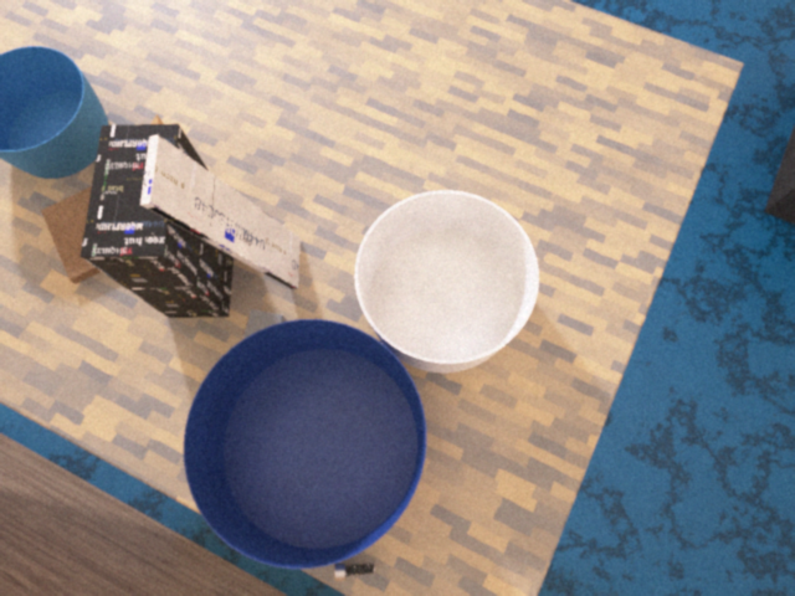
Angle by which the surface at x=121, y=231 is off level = 0°
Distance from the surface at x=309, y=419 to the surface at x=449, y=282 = 19.4 cm
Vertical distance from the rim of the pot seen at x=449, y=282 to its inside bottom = 7.2 cm
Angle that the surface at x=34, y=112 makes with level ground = 0°
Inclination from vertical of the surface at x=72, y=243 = 90°
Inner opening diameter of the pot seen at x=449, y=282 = 16.0 cm
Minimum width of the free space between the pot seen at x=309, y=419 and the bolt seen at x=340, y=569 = 1.1 cm
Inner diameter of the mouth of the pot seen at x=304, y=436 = 19.8 cm
